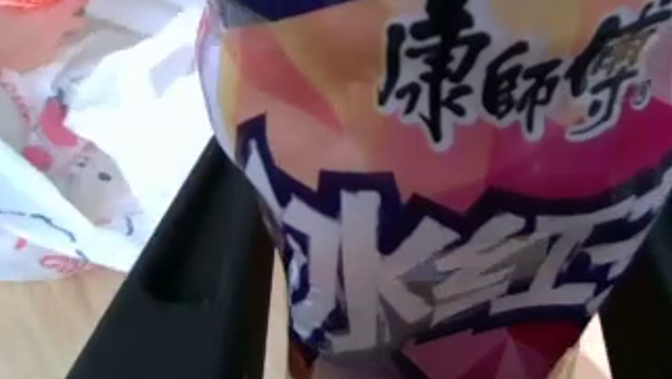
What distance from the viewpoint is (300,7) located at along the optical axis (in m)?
0.059

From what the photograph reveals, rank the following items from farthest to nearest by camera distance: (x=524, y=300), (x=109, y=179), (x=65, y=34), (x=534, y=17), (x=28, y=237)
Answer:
(x=65, y=34)
(x=109, y=179)
(x=28, y=237)
(x=524, y=300)
(x=534, y=17)

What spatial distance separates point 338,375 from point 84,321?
0.241 m

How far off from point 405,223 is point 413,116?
1.3 centimetres

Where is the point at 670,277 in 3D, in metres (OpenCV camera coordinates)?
(0.040, 0.011, 0.081)

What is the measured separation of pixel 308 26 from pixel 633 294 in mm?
60

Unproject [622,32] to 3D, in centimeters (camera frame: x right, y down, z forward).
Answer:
(2.6, -1.4, 5.8)

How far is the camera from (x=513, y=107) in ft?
0.205

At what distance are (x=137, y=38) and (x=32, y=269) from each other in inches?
6.62

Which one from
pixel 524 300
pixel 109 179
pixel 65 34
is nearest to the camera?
pixel 524 300

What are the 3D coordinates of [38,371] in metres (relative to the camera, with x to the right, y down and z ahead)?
(-0.113, 0.069, 0.276)

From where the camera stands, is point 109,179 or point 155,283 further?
point 109,179

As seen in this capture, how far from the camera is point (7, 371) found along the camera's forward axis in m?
0.268

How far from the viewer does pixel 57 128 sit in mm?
370

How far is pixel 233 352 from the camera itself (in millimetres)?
80

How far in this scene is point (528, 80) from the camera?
6.1 cm

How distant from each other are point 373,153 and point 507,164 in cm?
1.3

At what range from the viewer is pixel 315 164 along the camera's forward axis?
6.9cm

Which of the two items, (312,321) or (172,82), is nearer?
(312,321)

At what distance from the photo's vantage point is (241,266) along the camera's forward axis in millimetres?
89

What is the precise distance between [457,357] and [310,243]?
0.024 meters

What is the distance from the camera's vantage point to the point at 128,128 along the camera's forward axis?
324 mm

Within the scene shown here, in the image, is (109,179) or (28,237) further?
(109,179)
